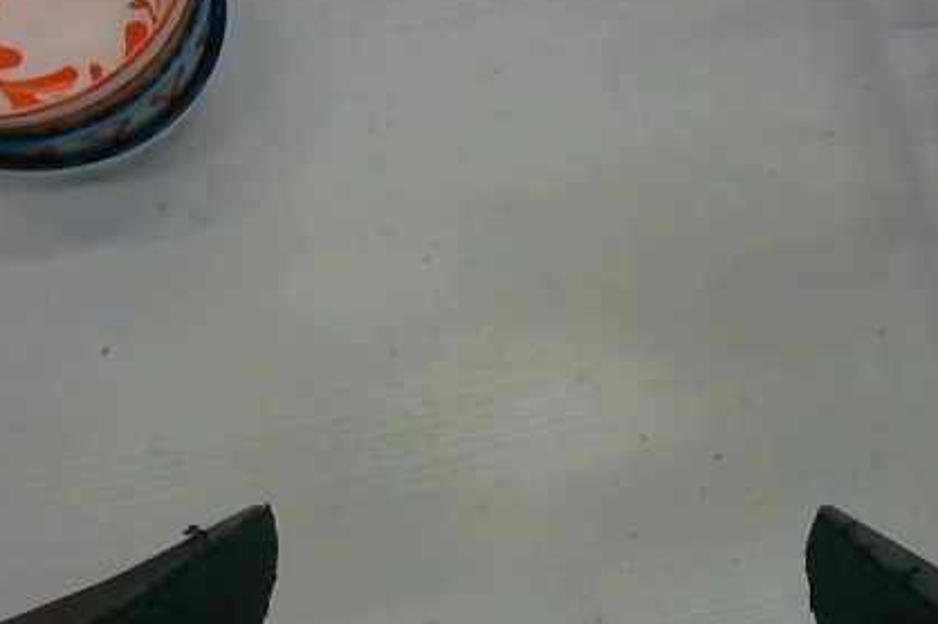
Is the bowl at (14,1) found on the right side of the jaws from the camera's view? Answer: no
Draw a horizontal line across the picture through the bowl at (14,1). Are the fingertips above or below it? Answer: below
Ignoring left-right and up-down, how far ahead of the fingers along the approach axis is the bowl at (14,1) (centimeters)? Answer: 22.6
